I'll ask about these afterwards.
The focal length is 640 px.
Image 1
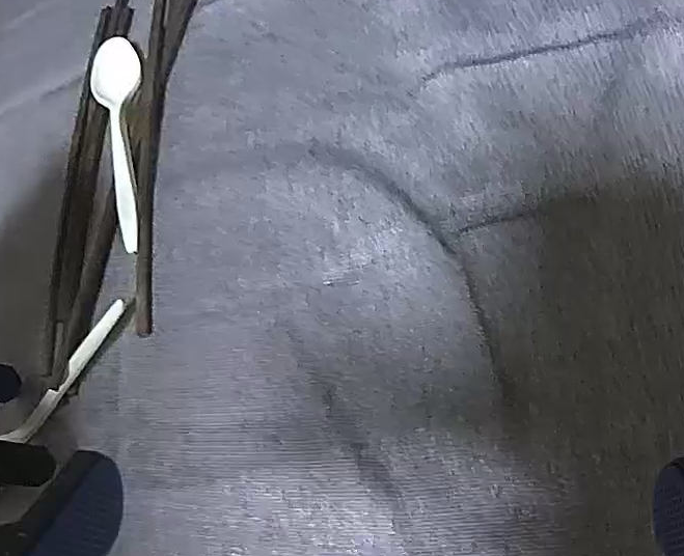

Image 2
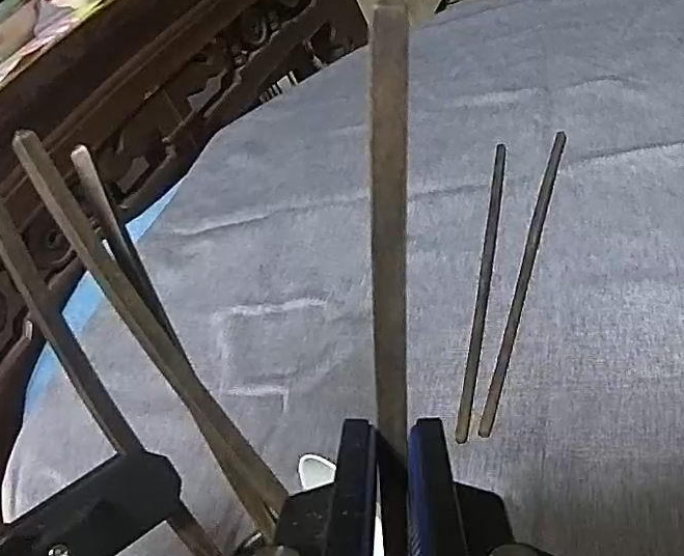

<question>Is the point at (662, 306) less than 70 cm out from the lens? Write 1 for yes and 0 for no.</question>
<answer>1</answer>
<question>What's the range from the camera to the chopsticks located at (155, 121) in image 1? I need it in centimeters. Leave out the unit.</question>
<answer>30.5</answer>
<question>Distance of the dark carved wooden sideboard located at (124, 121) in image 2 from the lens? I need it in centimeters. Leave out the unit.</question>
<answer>63.9</answer>
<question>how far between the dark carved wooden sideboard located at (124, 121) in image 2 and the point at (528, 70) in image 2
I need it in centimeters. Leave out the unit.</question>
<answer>41.4</answer>
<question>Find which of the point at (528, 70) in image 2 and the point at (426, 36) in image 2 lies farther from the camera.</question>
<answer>point at (426, 36) in image 2</answer>
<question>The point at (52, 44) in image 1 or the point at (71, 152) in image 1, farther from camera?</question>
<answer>point at (52, 44) in image 1</answer>
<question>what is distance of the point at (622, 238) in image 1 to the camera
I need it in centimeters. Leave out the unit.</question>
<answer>18.7</answer>
